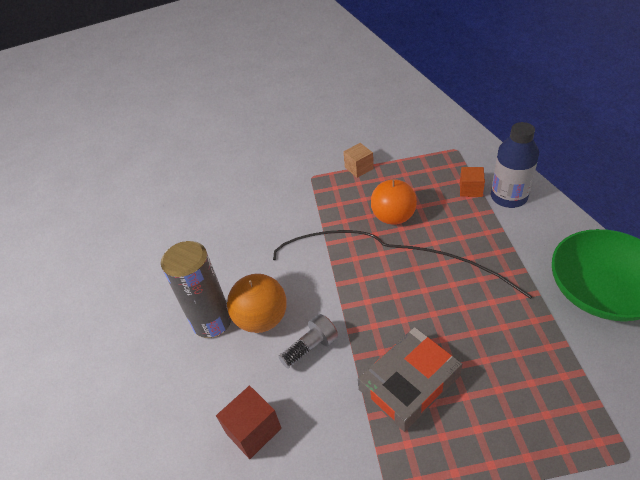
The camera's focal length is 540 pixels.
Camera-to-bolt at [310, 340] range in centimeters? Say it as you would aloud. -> sixty-four centimetres
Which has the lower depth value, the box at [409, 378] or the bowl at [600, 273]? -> the box
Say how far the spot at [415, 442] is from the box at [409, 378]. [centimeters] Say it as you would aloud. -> seven centimetres
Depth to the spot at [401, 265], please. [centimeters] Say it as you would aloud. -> seventy-four centimetres
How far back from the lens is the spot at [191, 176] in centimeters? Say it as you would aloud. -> ninety-two centimetres
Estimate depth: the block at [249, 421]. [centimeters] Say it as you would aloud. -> fifty-six centimetres
